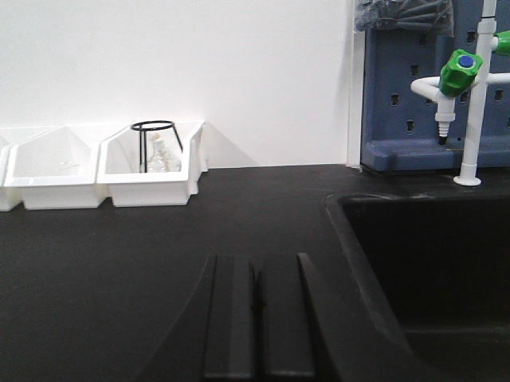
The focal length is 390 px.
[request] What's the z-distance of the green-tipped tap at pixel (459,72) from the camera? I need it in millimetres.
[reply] Estimated at 474 mm.
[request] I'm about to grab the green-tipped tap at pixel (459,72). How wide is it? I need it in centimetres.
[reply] 3.8 cm wide.
